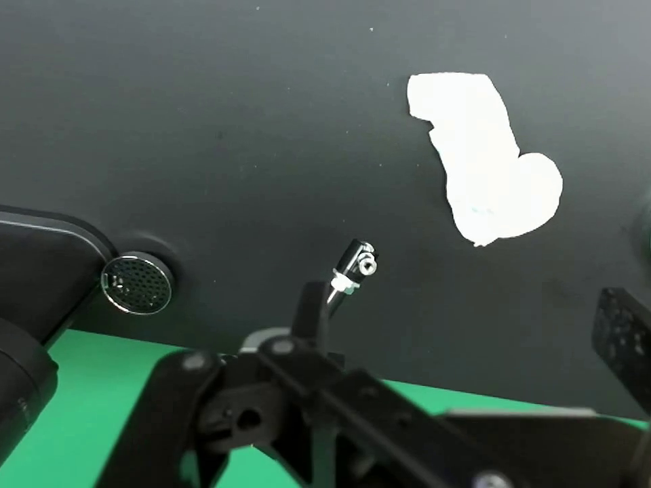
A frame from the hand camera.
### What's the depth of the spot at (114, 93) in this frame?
0.591 m

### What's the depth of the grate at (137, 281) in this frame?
0.671 m

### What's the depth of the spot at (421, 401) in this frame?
0.761 m

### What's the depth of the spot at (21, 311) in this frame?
0.554 m

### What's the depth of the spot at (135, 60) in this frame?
0.571 m

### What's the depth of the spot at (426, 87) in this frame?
0.551 m

